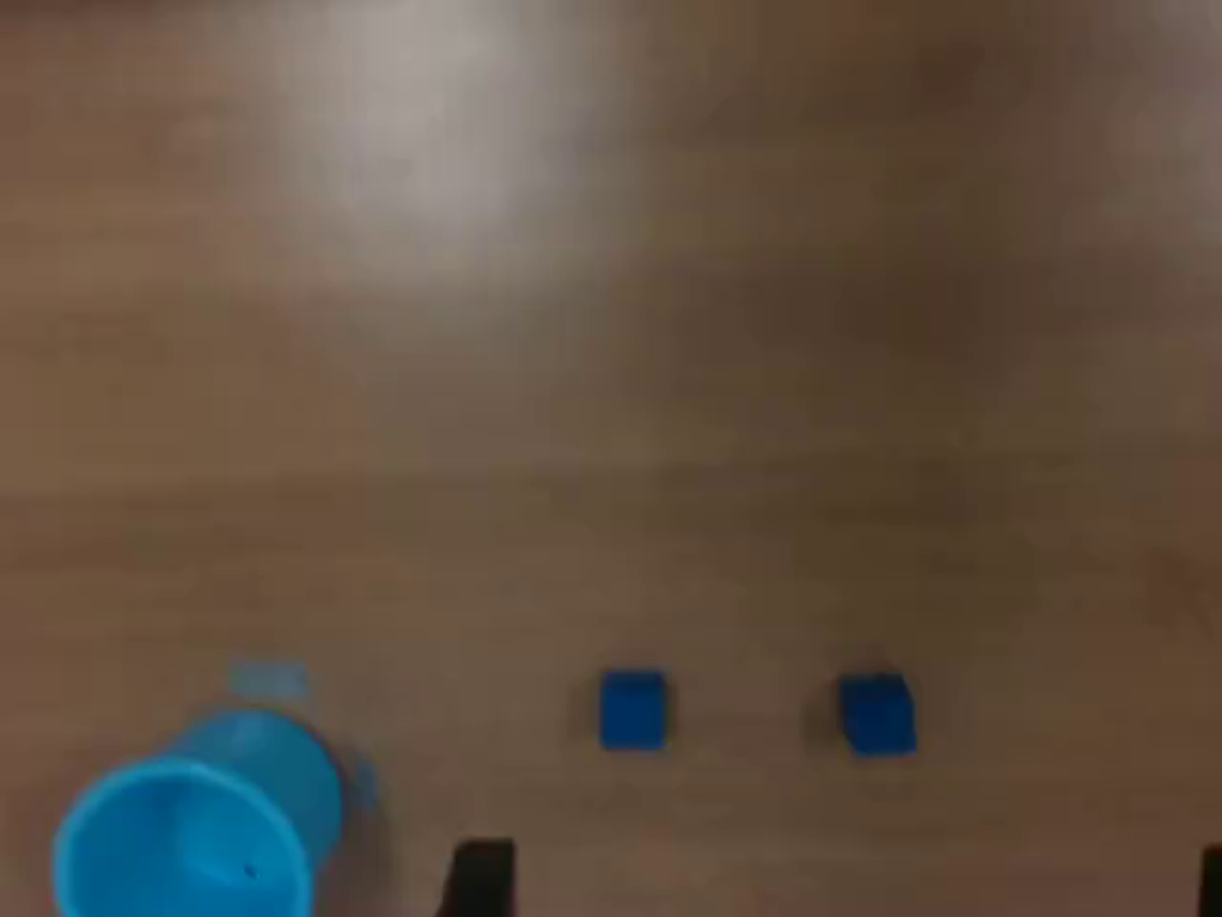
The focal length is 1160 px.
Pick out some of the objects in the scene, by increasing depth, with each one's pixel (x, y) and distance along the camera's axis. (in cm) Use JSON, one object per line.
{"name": "blue cube", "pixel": [877, 711], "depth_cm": 46.6}
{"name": "blue cube", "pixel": [632, 703], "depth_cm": 47.3}
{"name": "blue cup", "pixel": [239, 816], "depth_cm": 51.4}

